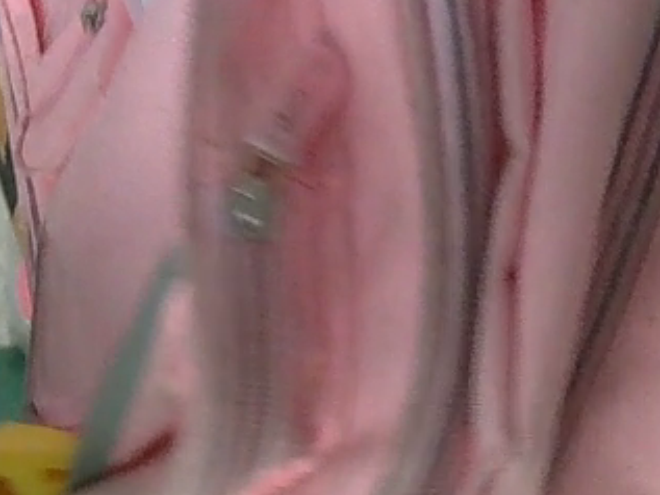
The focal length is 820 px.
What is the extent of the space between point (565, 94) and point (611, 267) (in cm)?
3.4

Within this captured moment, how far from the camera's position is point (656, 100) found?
5.37 inches

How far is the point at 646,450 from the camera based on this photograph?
145mm

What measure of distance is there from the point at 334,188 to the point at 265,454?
0.174 ft

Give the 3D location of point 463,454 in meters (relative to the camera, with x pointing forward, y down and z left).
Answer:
(0.144, 0.037, -0.024)

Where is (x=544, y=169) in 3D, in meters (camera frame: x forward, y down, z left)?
(0.132, -0.013, -0.035)

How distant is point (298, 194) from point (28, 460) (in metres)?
0.10

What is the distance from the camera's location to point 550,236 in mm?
131

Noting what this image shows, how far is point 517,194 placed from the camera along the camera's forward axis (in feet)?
0.45

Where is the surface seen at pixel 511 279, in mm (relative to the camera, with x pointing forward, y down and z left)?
(139, 6, -31)

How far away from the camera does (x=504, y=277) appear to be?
0.14m

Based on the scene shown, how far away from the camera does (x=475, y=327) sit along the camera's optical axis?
14.2 cm

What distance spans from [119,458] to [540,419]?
97 mm

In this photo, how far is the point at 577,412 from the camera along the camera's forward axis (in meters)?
0.15

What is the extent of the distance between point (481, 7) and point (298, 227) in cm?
5.3

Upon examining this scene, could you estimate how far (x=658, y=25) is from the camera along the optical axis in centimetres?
13.4

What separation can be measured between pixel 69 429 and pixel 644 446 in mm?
144

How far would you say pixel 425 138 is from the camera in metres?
0.14
